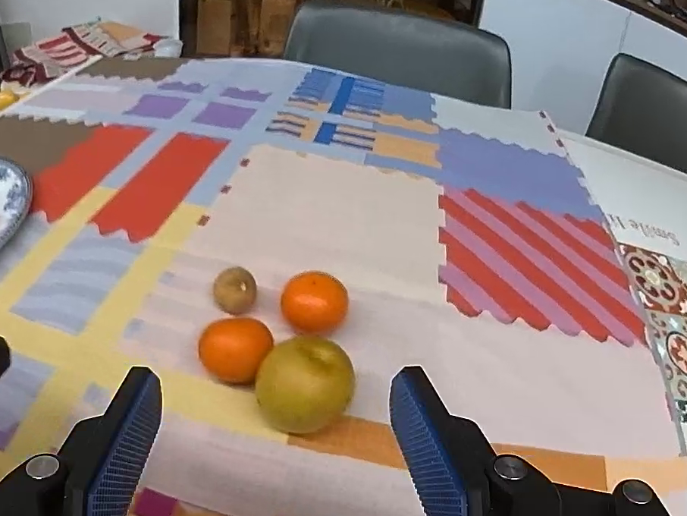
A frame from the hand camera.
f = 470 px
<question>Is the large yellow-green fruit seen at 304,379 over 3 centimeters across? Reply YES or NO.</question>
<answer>YES.</answer>
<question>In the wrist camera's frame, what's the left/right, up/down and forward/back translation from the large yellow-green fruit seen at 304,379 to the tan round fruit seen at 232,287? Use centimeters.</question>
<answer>Left: 3.9 centimeters / up: 3.6 centimeters / forward: 7.3 centimeters.</answer>
